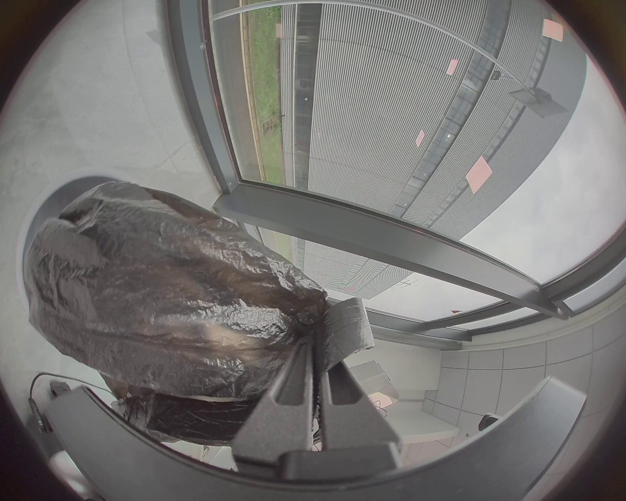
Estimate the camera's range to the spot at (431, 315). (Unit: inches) 61.2 inches
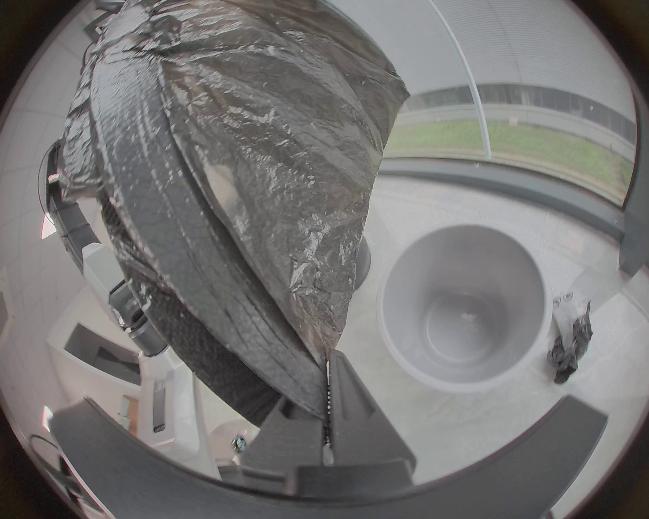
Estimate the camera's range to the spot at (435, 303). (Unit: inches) 14.1 inches
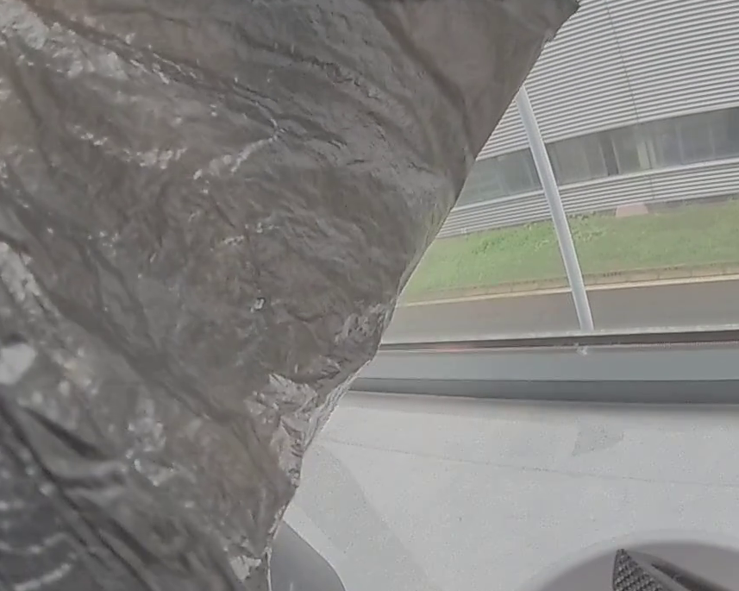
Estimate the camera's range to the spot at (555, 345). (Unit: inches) 26.3 inches
